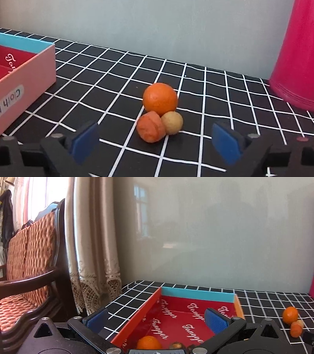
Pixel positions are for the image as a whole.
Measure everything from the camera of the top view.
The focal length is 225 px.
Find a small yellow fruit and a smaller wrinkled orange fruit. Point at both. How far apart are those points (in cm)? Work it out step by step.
Small yellow fruit: pixel (173, 123), depth ~ 23.8 cm
Smaller wrinkled orange fruit: pixel (151, 126), depth ~ 22.2 cm
Difference in the image plane ~ 2.3 cm
Depth difference = 23.8 - 22.2 = 1.6 cm
Straight-line distance = sqrt(difference in the image plane**2 + depth difference**2) = sqrt(2.3**2 + 1.6**2) = 2.8 cm
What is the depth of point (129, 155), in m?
0.210
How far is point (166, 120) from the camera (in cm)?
23.9
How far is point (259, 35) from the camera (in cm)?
42.6
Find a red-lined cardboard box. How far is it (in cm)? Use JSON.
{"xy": [20, 90], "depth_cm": 21.8}
